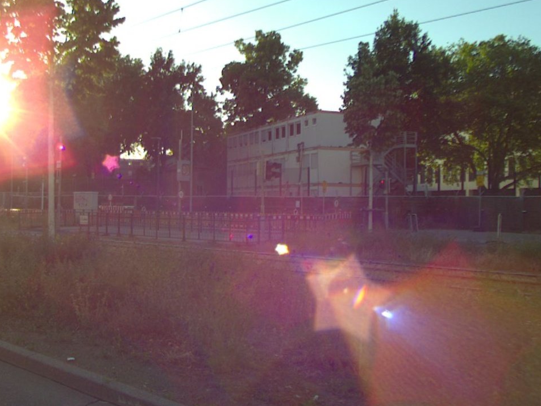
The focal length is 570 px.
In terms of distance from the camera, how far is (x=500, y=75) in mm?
60890

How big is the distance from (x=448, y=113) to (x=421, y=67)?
18.2ft

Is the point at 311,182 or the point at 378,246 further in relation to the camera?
the point at 311,182

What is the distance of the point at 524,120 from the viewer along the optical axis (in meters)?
59.2

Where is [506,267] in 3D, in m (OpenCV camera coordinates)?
(5.57, 1.51, 15.29)

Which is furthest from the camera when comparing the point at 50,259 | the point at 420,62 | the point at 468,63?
the point at 468,63

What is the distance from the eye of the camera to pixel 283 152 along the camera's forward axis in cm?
5061

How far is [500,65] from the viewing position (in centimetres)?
5999

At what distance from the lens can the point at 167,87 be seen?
52590 mm

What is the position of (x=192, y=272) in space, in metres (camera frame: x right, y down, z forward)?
(-1.02, 0.88, 7.41)

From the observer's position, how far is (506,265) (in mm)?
15313

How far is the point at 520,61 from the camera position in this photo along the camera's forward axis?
60991 mm

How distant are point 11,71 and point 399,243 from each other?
39.1 ft

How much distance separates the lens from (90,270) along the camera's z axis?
720 cm

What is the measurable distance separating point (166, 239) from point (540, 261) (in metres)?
13.2

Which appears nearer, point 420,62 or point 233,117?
point 420,62

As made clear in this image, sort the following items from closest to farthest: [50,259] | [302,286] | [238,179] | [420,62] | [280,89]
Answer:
[50,259] < [302,286] < [420,62] < [238,179] < [280,89]

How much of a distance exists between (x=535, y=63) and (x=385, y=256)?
167 ft

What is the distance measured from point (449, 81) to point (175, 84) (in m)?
25.8

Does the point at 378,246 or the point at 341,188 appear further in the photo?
the point at 341,188

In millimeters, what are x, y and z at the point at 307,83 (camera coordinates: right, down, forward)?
(4341, -14623, 73281)

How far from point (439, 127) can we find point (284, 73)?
21666mm

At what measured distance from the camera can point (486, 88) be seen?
6210cm
